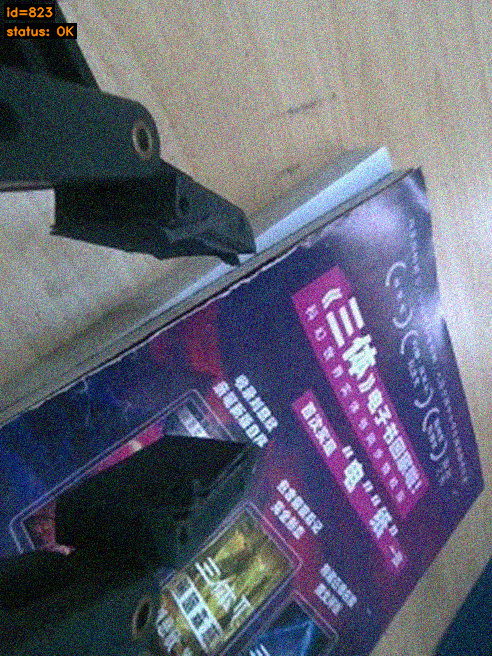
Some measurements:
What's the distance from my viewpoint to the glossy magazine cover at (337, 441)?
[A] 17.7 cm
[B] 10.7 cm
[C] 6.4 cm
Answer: [A] 17.7 cm
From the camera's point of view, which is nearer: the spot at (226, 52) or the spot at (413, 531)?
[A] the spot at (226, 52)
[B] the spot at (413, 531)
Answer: [A] the spot at (226, 52)
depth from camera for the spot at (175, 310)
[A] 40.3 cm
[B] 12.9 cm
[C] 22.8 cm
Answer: [B] 12.9 cm
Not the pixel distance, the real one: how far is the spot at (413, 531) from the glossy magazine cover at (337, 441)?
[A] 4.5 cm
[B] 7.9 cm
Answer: [B] 7.9 cm
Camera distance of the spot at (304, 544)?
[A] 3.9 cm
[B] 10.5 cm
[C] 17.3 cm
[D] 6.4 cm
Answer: [C] 17.3 cm
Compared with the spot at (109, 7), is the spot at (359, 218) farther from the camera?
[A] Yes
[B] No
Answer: [A] Yes
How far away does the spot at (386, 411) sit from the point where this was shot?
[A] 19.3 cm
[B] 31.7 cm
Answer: [A] 19.3 cm
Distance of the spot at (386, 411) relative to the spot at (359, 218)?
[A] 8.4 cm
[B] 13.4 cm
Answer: [A] 8.4 cm
